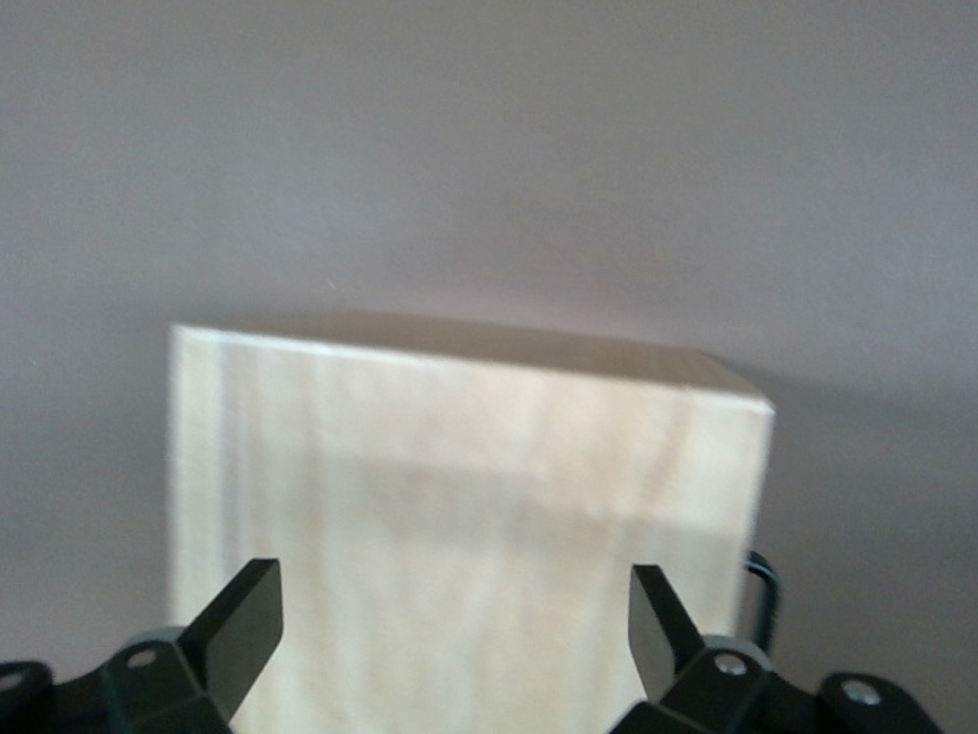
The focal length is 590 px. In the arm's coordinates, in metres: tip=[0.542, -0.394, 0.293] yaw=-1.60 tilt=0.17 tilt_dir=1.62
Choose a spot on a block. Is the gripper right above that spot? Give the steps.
Block: pixel (456, 485)
Going straight down, the gripper lands at: (503, 500)
Gap right in the image ~ -0.020 m
Gap up in the image ~ 0.005 m
Image right, in the arm's axes = (cos(yaw), sin(yaw)) = (cos(-1.60), sin(-1.60)) = (-0.029, -1.000)
Image up, in the arm's axes = (-sin(yaw), cos(yaw)) = (1.000, -0.029)
Move = gap right * image right + gap up * image up = -0.020 * (-0.029, -1.000) + 0.005 * (1.000, -0.029) = (0.006, 0.020) m
New position = tip + move = (0.542, -0.394) + (0.006, 0.020) = (0.548, -0.374) m
Length of the move = sqrt(0.006**2 + 0.020**2) = 0.021 m
Lined up (within 0.02 m)? 0.021 >= 0.02, so no
